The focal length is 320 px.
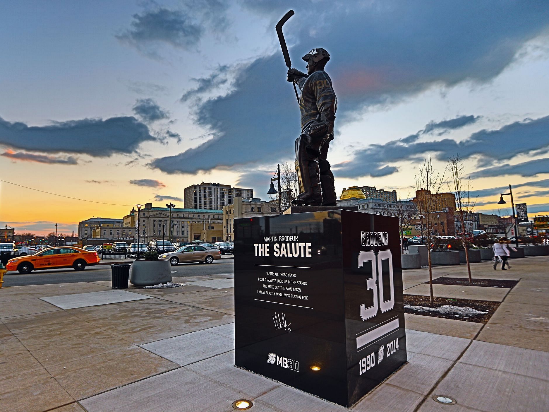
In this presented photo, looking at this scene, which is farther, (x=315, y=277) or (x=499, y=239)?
(x=499, y=239)

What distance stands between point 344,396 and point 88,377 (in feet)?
10.4

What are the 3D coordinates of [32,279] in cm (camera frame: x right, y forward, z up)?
(-1253, 1661, -380)

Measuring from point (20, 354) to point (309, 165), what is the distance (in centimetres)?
539

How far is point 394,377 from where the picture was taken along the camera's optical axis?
3.88 metres

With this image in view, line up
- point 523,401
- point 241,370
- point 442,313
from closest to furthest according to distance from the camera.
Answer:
point 523,401 < point 241,370 < point 442,313

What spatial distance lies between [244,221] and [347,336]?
1.99 m

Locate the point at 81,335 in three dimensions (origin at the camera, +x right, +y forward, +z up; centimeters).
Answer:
(-359, 595, -241)

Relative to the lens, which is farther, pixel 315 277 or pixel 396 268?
pixel 396 268

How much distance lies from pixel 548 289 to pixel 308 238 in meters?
10.9

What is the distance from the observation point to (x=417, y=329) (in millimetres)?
6056

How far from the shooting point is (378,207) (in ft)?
164

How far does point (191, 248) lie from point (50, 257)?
963 cm

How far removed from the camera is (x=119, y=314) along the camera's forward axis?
767 centimetres

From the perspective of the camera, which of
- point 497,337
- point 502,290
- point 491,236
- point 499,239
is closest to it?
point 497,337

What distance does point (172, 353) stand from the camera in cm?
488

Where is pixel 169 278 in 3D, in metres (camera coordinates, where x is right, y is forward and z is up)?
(-4.22, 12.82, -2.92)

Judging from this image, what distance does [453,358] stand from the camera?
14.6 feet

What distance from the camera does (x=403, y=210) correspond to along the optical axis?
30.0 m

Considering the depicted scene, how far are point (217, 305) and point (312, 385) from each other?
18.8 feet

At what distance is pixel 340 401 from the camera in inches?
127

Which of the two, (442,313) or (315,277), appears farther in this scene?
(442,313)

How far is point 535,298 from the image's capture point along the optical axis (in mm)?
8862
